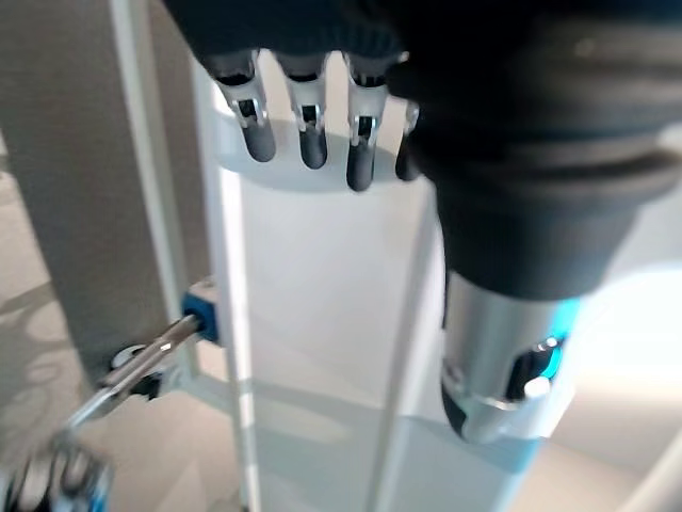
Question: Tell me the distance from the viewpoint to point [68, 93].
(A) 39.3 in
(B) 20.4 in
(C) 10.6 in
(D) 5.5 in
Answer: B

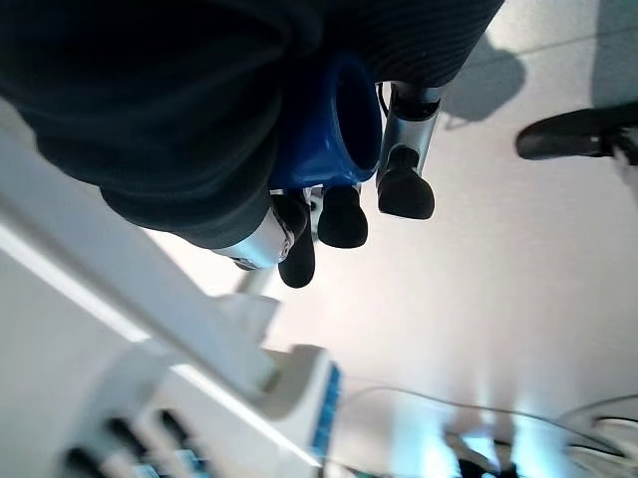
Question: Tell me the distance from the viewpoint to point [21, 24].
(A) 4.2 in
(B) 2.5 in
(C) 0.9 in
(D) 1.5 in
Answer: D

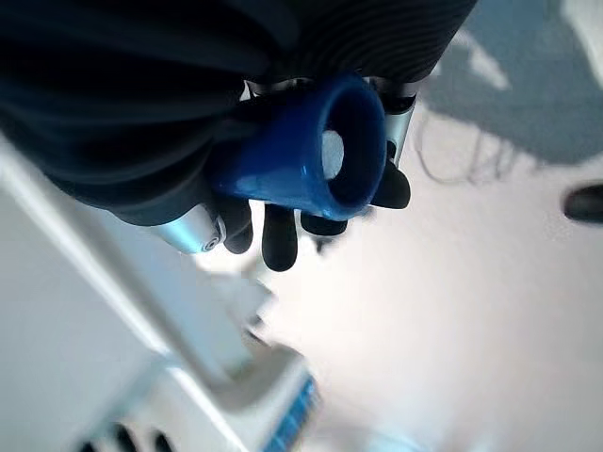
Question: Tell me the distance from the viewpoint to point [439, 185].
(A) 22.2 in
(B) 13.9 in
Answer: A

